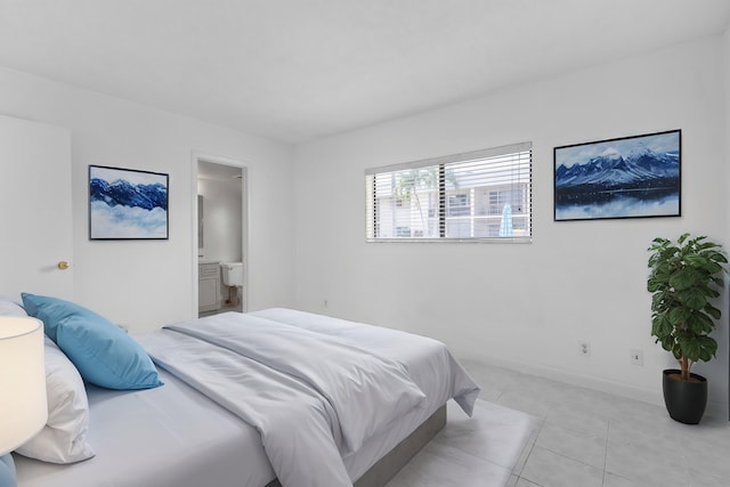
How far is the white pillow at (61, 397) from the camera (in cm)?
110.7
